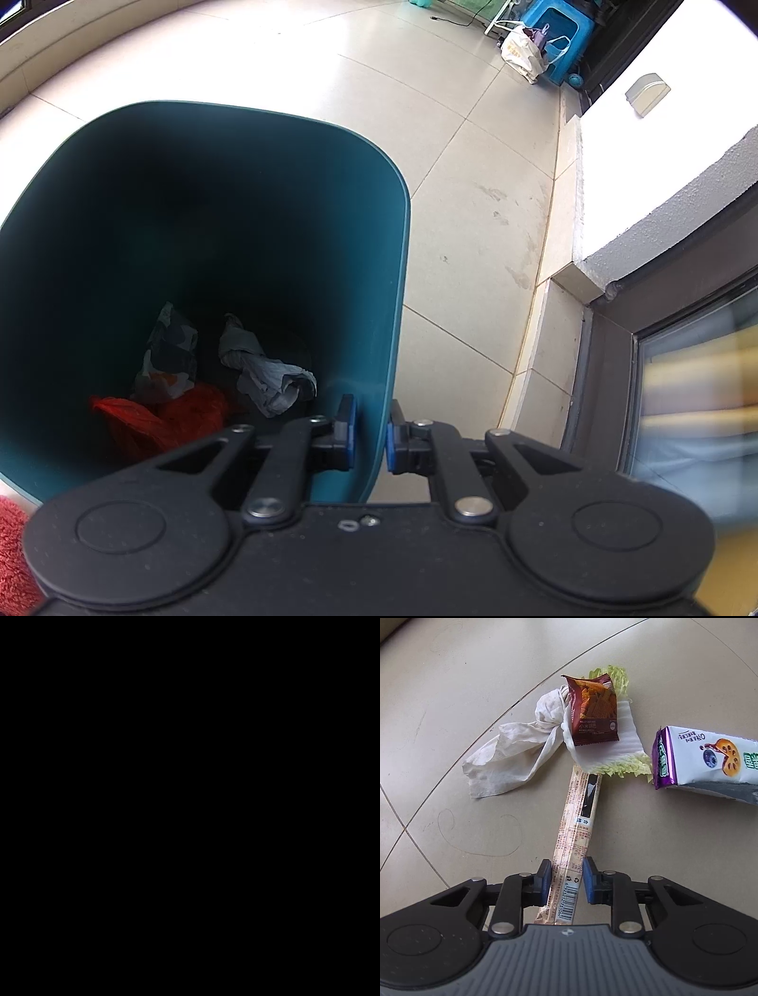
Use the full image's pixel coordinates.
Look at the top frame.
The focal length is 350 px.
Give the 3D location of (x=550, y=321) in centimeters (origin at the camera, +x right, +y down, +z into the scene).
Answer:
(26.1, -0.5, 47.9)

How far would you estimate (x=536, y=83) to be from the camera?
102.2 centimetres

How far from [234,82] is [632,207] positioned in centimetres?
75.2

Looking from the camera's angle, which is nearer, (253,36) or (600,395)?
(600,395)

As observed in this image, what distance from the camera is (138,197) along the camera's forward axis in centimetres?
19.3

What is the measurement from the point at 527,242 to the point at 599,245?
15.8cm

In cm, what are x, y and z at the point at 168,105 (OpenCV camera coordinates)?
(-11.9, -12.5, 14.5)

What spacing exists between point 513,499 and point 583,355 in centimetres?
48.8

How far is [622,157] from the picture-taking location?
1.552 feet

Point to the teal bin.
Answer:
[266,143]

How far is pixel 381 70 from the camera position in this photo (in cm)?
69.9

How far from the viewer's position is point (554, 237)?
1.866ft

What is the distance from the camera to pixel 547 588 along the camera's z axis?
0.034 m

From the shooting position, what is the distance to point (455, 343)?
45.4 centimetres

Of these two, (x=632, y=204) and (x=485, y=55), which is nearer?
(x=632, y=204)

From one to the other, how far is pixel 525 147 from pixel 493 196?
0.943 ft

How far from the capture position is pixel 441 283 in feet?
1.594

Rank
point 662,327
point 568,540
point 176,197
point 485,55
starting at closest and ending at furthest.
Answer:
point 568,540
point 176,197
point 662,327
point 485,55
